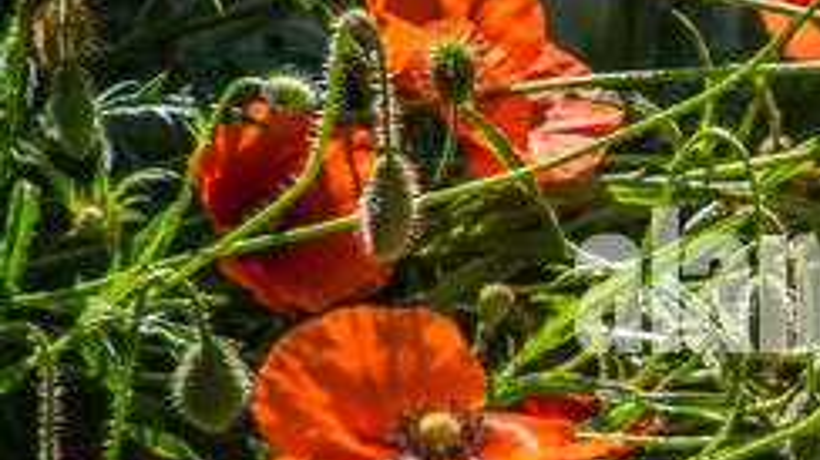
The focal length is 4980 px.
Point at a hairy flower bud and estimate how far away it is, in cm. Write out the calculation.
Pixel: (391, 206)
Edge pixels: (388, 260), (391, 152)
Size in the image = √((391 − 388)² + (260 − 152)²) = 108 px
Real size ≈ 2.0 cm
Depth = focal length × real size ÷ size in the image = 4980 × 2.0 ÷ 108 = 92.2 cm
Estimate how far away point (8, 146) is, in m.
0.955
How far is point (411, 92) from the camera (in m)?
1.023
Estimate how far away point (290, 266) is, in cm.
100.4
